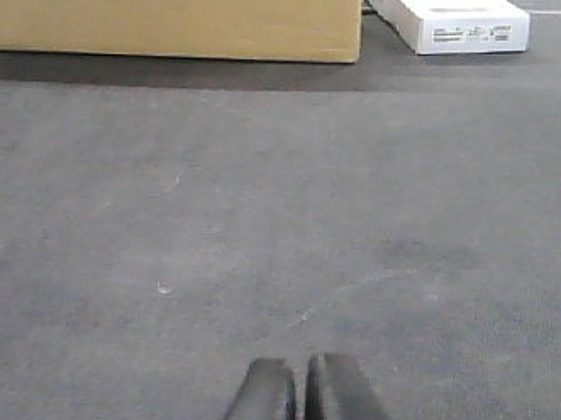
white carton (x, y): (444, 4)
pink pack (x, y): Not in frame.
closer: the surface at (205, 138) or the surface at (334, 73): The surface at (205, 138).
